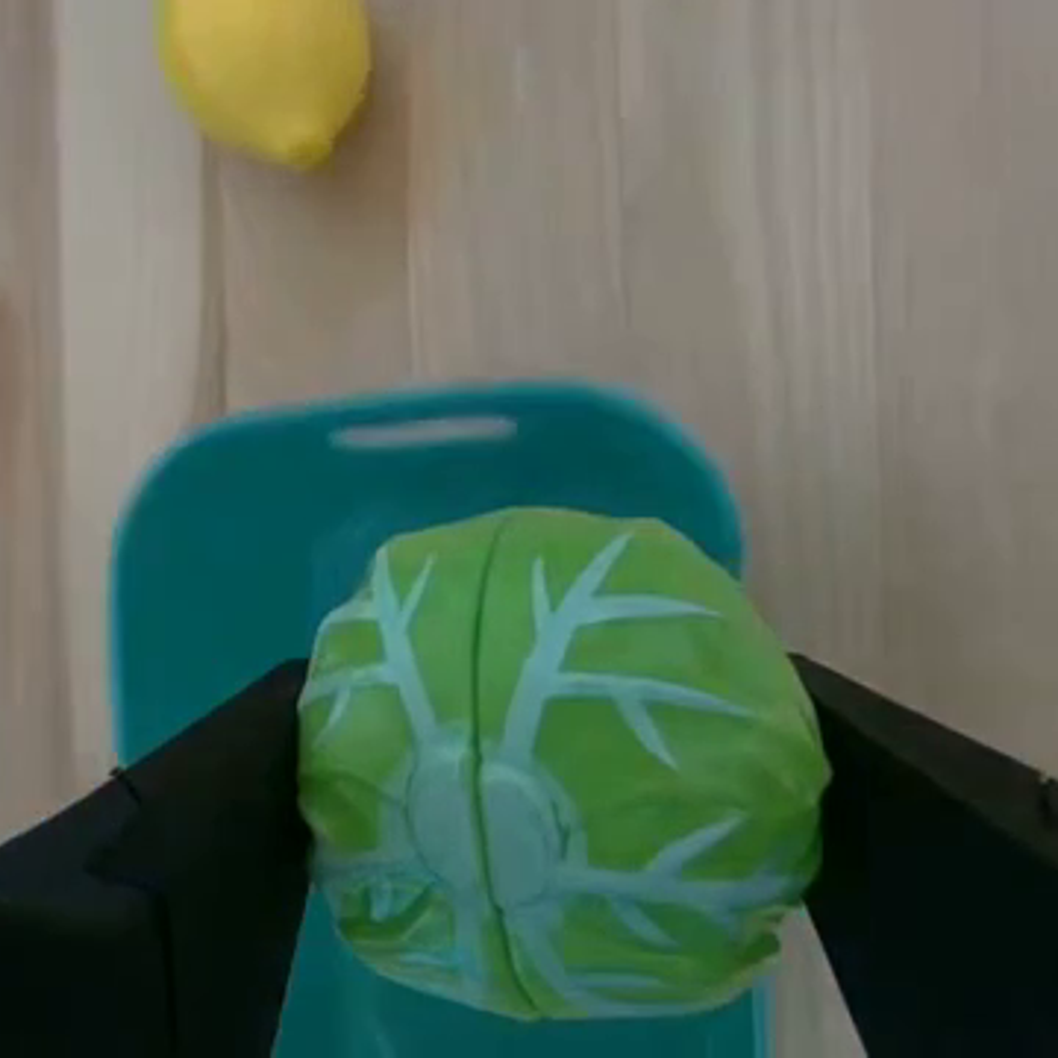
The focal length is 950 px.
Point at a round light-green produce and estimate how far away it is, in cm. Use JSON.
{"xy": [568, 774], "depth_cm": 7.4}
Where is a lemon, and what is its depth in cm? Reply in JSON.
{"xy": [265, 57], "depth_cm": 18.1}
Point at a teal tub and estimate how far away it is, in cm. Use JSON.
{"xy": [274, 501], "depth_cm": 18.2}
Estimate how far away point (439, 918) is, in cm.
7.9
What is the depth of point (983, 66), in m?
0.172
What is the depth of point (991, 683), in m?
0.172
